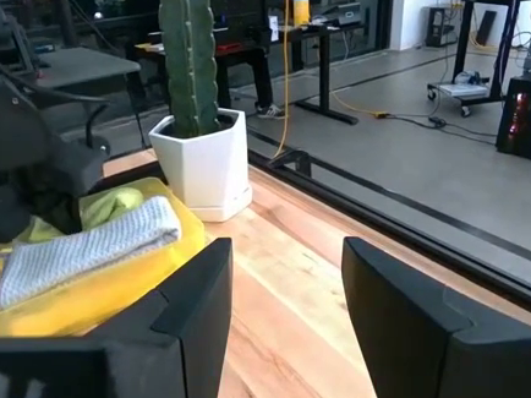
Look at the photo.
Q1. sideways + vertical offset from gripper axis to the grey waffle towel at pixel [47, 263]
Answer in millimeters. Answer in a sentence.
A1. Aligning the claw with the grey waffle towel at pixel [47, 263] in the gripper frame takes 239 mm left and 178 mm down.

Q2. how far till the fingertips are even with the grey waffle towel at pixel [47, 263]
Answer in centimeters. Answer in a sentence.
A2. The approach depth from the fingertips to the grey waffle towel at pixel [47, 263] is about 28.0 cm.

